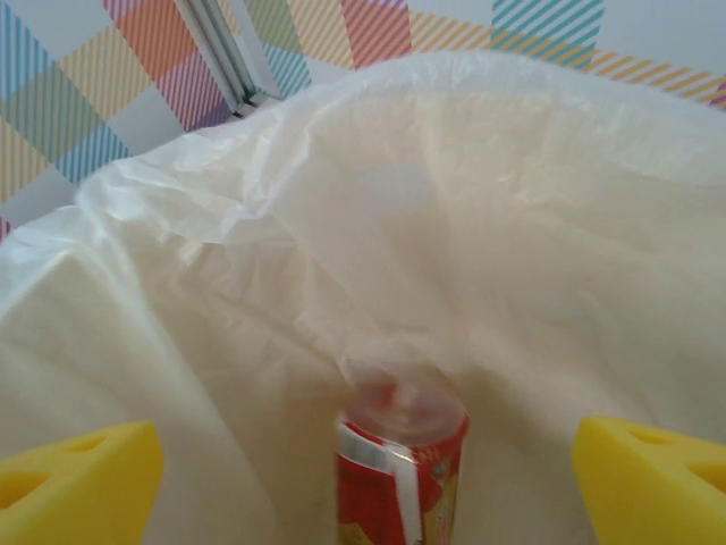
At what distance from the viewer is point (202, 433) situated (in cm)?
20.8

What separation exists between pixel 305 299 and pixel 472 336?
4.01 inches

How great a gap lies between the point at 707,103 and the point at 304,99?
1.060ft

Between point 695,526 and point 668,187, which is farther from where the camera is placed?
point 668,187

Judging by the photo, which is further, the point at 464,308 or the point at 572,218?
the point at 464,308

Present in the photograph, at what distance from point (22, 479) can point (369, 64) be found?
52.1cm

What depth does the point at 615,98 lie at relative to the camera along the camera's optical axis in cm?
12.8

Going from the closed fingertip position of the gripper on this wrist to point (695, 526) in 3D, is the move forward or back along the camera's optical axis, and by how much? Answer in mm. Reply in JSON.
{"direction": "back", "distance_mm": 31}

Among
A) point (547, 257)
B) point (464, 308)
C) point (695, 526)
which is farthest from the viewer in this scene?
point (464, 308)

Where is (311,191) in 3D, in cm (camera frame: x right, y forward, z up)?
(-1.7, 16.5, 3.1)

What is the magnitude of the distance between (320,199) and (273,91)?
58.9 centimetres

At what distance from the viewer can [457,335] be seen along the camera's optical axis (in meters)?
0.252

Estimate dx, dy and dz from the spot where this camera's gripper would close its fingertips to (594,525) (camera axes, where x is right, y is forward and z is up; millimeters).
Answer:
(45, -6, -14)

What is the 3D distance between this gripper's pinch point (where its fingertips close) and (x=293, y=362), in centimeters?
14.6

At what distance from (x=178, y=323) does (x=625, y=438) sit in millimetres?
150

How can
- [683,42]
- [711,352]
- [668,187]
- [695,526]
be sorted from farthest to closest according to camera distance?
[683,42] → [711,352] → [668,187] → [695,526]

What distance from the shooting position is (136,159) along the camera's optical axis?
0.151 metres

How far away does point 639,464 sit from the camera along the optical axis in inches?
2.85

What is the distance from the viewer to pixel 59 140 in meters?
0.562

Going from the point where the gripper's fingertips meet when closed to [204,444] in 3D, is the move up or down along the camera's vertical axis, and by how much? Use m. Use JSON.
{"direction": "down", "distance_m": 0.046}

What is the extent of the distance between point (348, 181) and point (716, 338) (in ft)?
0.451

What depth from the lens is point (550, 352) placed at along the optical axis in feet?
0.755

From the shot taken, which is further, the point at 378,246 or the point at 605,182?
the point at 378,246

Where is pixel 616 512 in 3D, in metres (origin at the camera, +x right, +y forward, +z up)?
(0.046, 0.079, -0.043)

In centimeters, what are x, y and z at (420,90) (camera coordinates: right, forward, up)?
(2.0, 14.4, 6.0)

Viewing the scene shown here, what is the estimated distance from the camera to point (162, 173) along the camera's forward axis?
148mm

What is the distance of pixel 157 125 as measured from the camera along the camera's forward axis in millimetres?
655
